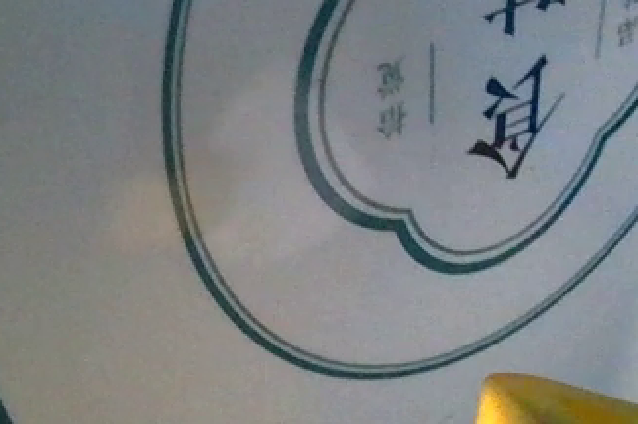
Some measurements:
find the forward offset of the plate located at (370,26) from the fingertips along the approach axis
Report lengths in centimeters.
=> About 3.2 centimeters, forward only.
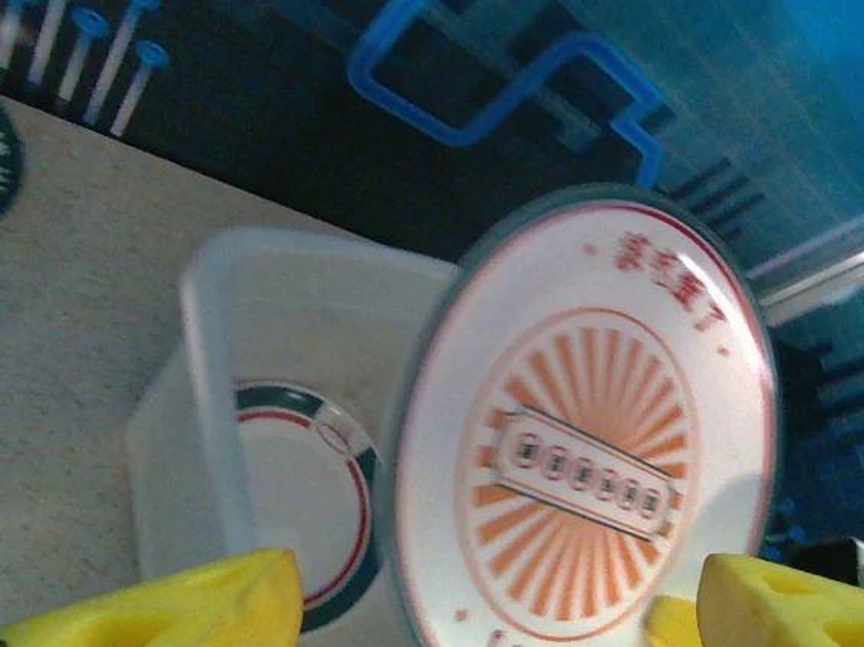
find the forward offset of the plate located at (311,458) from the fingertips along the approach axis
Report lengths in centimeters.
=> About 30.1 centimeters, forward only.
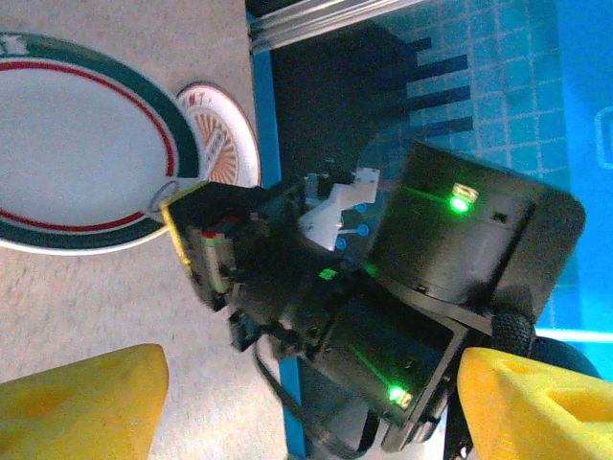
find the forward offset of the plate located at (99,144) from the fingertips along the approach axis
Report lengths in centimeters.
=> About 20.8 centimeters, forward only.
